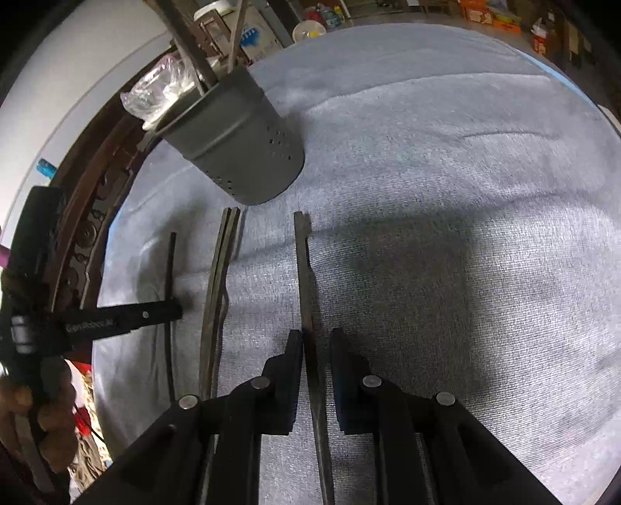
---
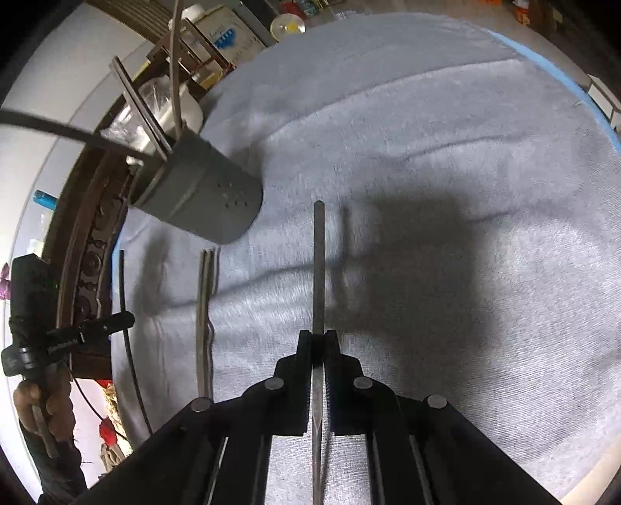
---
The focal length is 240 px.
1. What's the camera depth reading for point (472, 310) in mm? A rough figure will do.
Around 112 mm.
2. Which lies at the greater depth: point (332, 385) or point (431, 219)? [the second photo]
Point (431, 219).
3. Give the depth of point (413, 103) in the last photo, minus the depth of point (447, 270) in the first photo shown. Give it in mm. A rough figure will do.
40 mm.
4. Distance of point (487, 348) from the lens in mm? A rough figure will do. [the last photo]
Around 102 mm.
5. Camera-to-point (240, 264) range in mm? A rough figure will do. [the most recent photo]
Around 197 mm.
